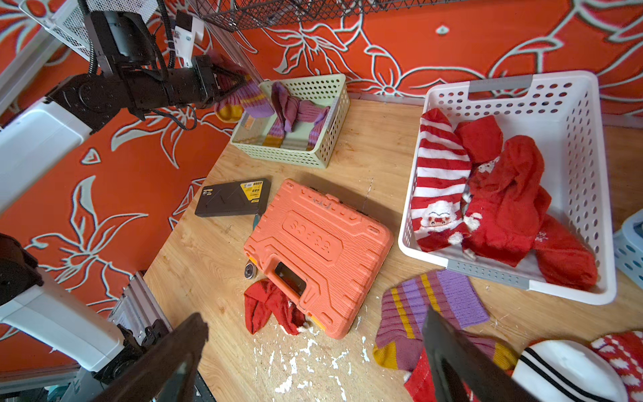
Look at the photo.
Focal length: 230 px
Compute the depth of the green basket at pixel (313, 158) in camera coordinates.
A) 179 millimeters B) 514 millimeters C) 304 millimeters D) 870 millimeters
B)
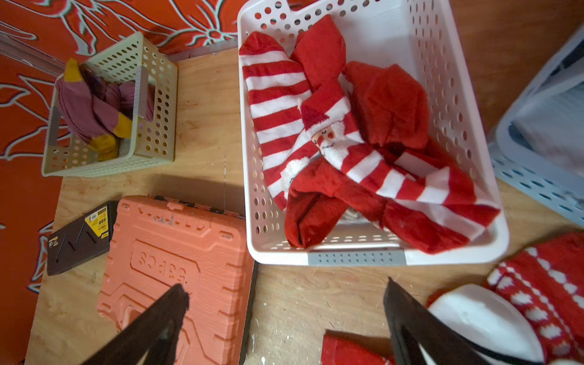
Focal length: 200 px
Compute the depth of pixel (518, 219) in camera coordinates.
A) 198 millimeters B) 100 millimeters
A)
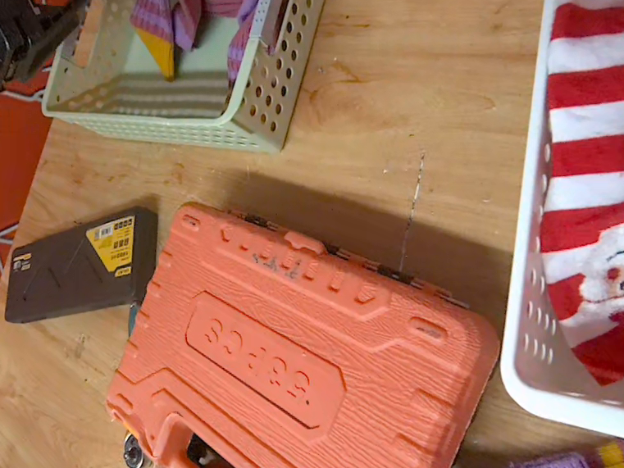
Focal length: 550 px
Compute the depth of pixel (36, 30) in camera coordinates.
A) 214 millimeters B) 434 millimeters
B)
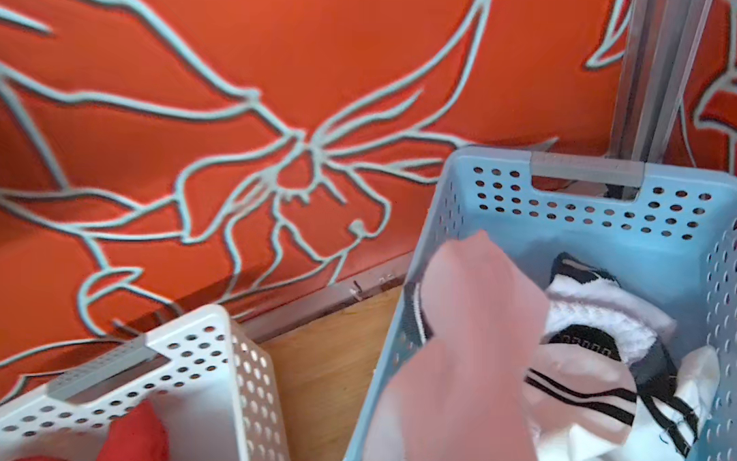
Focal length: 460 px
Compute the depth of pixel (268, 108) in camera coordinates.
A) 308 millimeters B) 169 millimeters C) 564 millimeters
A)
